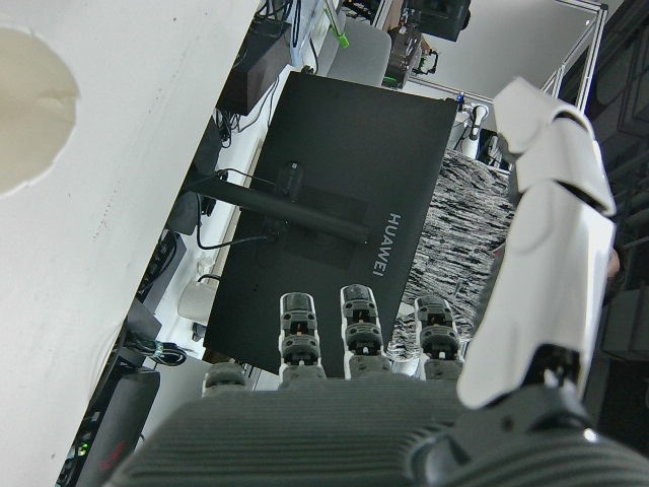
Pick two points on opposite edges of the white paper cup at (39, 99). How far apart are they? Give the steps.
True size ≈ 6.1 cm
Edge pixels: (39, 38), (39, 177)
Size in pixels = 177 − 38 = 139 px
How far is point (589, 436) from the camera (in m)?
0.085
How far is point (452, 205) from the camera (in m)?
1.387
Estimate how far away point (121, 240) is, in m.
0.527
